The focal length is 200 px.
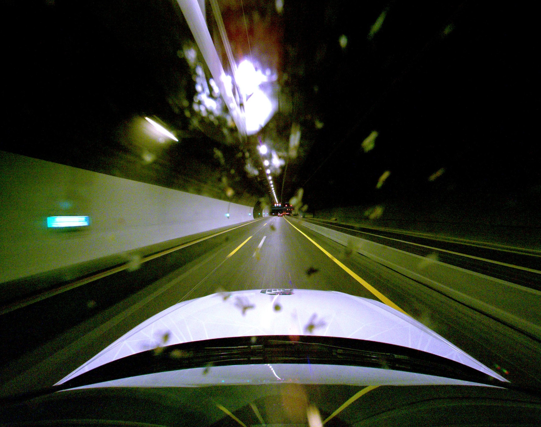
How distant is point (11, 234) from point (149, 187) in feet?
17.6

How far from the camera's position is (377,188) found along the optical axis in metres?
19.9

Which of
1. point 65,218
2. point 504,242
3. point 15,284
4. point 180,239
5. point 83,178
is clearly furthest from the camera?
point 180,239

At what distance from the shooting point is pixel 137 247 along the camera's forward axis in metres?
8.95

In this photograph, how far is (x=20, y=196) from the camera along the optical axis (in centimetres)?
510

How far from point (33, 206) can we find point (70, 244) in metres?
1.42

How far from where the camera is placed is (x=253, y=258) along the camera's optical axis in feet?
22.6

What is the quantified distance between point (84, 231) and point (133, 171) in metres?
3.00

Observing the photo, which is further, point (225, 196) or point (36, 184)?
point (225, 196)

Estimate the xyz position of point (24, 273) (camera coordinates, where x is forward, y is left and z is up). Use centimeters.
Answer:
(498, 614, -149)

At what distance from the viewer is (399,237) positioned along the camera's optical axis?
11.6 metres

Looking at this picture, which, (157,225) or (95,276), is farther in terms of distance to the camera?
(157,225)

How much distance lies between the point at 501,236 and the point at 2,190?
17.3 meters

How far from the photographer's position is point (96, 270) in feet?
17.9

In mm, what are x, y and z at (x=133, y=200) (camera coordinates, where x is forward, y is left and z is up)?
(9070, 6300, 519)

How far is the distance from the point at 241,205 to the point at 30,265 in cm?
2991

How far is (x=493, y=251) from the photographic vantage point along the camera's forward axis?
734cm

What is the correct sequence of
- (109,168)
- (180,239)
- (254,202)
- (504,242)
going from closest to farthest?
(109,168)
(504,242)
(180,239)
(254,202)

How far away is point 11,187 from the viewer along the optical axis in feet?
16.1

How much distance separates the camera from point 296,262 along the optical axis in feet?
20.5

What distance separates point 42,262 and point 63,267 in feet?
1.53

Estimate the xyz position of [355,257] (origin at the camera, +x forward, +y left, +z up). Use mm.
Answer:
(6714, -2697, -1473)

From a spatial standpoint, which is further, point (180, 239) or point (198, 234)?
point (198, 234)
